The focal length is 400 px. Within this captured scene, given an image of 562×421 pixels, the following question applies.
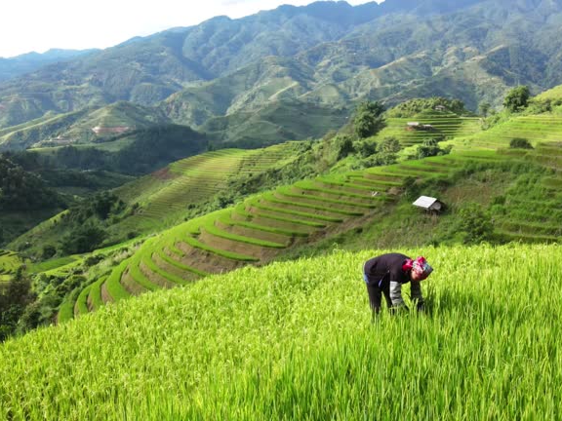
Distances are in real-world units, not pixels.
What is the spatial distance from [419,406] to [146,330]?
782cm

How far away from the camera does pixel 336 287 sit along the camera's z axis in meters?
11.1

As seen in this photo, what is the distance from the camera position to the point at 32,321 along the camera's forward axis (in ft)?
146

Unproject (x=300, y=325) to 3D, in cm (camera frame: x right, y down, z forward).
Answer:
(40, 239, 832)

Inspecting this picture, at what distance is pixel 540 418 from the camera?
10.7 ft

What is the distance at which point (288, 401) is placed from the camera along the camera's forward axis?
413 centimetres

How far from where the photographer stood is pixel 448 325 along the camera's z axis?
529 centimetres

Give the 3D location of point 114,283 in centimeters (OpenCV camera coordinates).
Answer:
(-1898, 832, 4665)

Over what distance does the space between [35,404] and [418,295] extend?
21.9 ft

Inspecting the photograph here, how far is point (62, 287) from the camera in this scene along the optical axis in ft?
182

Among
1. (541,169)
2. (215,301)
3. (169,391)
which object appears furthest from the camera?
(541,169)

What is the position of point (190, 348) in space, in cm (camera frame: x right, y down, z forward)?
(-182, 280, 823)

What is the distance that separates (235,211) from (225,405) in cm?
5209

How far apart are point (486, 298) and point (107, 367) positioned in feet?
23.1

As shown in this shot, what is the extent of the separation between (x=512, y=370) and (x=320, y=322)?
417cm

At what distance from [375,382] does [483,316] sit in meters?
2.43

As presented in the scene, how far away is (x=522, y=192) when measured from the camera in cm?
4137

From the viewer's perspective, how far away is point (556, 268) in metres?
7.84

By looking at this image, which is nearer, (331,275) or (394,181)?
(331,275)

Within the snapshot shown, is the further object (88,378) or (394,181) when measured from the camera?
(394,181)

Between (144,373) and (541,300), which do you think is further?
(144,373)

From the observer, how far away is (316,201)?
52.5m

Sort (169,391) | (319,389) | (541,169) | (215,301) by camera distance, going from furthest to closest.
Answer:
(541,169) > (215,301) > (169,391) > (319,389)
